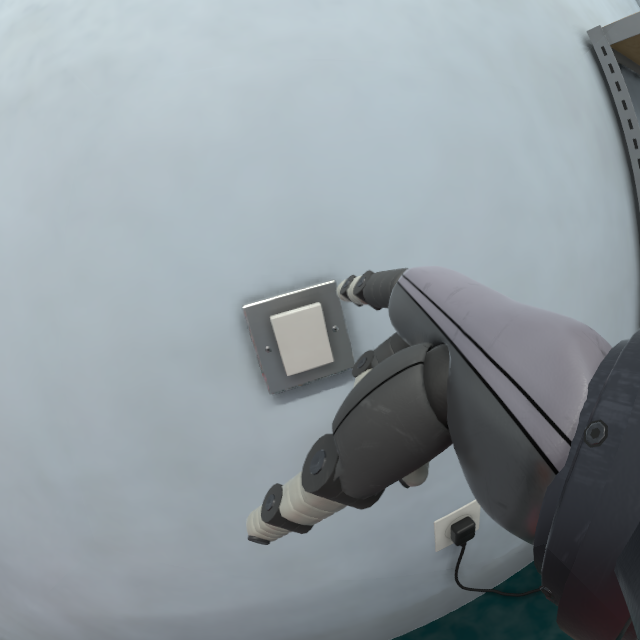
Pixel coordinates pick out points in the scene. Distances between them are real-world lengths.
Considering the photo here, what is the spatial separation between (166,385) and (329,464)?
23.9 cm

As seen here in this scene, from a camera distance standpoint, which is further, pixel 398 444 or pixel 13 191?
pixel 13 191

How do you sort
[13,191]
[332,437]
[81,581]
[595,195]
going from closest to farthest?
[332,437] → [13,191] → [81,581] → [595,195]

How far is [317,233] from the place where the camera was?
0.29 meters

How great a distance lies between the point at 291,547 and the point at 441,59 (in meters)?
0.61

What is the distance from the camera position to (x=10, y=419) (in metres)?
0.24

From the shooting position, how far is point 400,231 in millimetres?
306

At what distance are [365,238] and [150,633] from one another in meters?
0.70

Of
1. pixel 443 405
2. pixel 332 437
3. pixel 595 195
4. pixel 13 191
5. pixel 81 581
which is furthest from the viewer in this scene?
pixel 595 195

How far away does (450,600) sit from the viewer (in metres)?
0.47

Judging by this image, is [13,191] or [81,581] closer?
[13,191]

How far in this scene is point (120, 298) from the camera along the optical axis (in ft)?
0.85

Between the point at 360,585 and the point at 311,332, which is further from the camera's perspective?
the point at 360,585

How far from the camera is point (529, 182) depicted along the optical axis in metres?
0.33

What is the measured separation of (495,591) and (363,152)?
70.0 cm

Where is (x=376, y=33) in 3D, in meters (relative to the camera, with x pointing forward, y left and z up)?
(0.261, -0.061, 0.310)

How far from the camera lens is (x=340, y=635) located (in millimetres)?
418

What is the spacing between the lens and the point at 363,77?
10.60 inches

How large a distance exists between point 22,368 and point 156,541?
0.25 metres

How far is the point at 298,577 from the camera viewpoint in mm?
360

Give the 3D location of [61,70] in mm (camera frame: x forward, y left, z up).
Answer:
(195, 264, 255)

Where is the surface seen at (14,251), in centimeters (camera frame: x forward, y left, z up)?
(22.1, 29.7, 6.7)

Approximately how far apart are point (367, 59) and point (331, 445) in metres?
0.35
